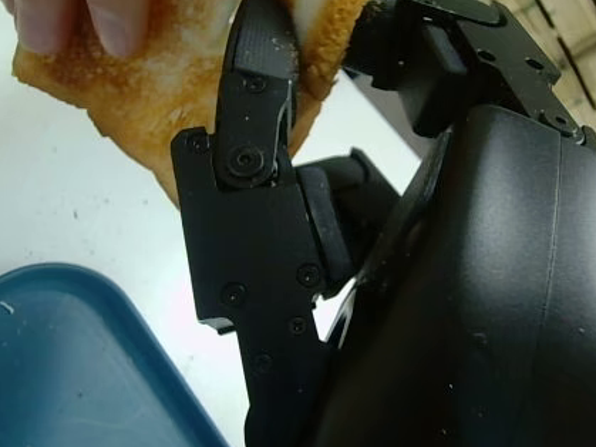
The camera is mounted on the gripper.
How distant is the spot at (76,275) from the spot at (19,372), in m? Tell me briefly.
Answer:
Straight-line distance, the spot at (19,372) to the spot at (76,275): 0.043 m.
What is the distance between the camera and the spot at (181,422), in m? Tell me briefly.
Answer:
Along the camera's viewing axis, the spot at (181,422) is 0.219 m out.
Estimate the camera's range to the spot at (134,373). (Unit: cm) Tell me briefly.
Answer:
The camera sees the spot at (134,373) at a depth of 21.3 cm.
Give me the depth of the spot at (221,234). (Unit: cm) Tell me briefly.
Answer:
The spot at (221,234) has a depth from the camera of 7.6 cm.
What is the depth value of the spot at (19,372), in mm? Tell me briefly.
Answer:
The z-distance from the camera to the spot at (19,372) is 183 mm.
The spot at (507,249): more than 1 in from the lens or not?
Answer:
Yep.
